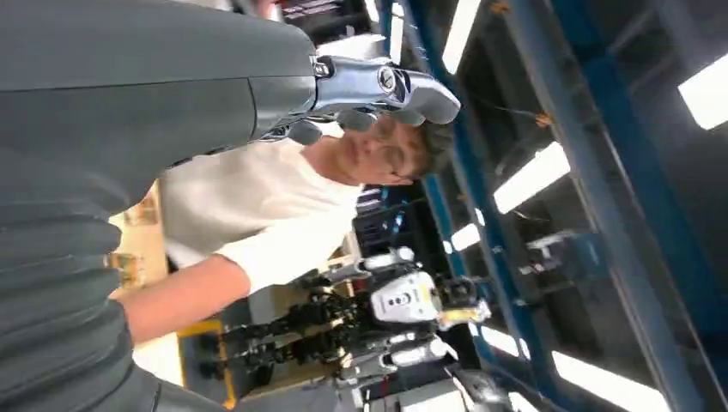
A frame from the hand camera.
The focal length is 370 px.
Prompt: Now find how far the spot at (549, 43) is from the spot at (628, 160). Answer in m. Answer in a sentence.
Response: They're about 0.98 metres apart.

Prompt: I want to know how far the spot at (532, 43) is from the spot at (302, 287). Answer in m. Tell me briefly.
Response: 2.13 metres

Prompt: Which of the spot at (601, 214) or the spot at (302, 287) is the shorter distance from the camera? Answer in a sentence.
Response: The spot at (601, 214) is closer.

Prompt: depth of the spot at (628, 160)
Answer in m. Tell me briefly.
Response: Somewhere near 1.80 metres.

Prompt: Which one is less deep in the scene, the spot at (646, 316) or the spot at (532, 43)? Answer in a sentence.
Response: The spot at (646, 316) is closer.

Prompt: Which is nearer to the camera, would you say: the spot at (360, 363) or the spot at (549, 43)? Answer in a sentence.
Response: The spot at (360, 363) is in front.

